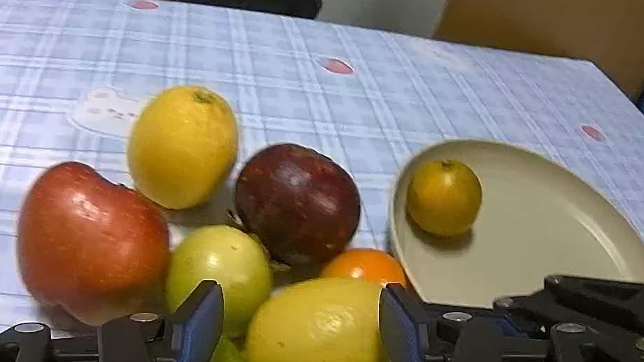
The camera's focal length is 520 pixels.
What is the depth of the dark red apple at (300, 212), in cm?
21.7
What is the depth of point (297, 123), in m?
0.32
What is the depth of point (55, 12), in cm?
35.5
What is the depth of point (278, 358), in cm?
15.7
